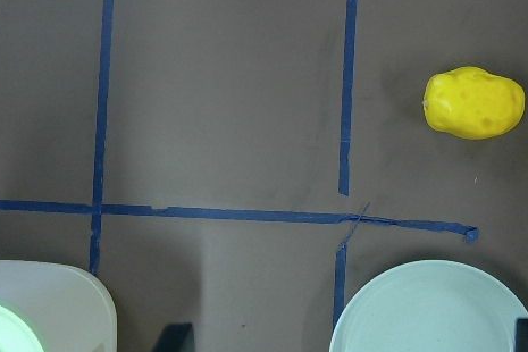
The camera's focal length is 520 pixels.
### Tell me the width of the potato in the real world.
a: 4.3 centimetres b: 9.0 centimetres c: 2.0 centimetres d: 19.2 centimetres
b

### Depth reading at the potato?
a: 46.0 centimetres b: 78.1 centimetres c: 27.1 centimetres
a

